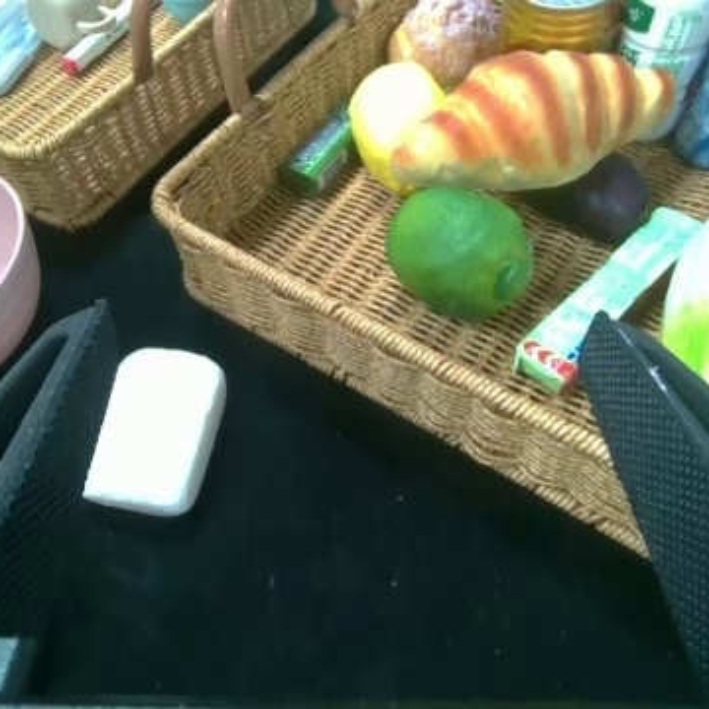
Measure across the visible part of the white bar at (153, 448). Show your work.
True span ~ 8.6 cm
Edge pixels: (136, 510), (181, 351)
Apparent span = sqrt((181 - 136)**2 + (510 - 351)**2) = 165 px
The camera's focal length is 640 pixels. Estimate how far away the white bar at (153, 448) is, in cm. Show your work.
Distance from the camera = focal length * true span / apparent span = 640 * 8.6 / 165 = 33.4 cm
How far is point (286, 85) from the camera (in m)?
0.390
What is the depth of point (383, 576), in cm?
29.4
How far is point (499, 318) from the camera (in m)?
0.355
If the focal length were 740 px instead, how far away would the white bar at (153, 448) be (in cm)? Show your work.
Distance from the camera = focal length * true span / apparent span = 740 * 8.6 / 165 = 38.6 cm
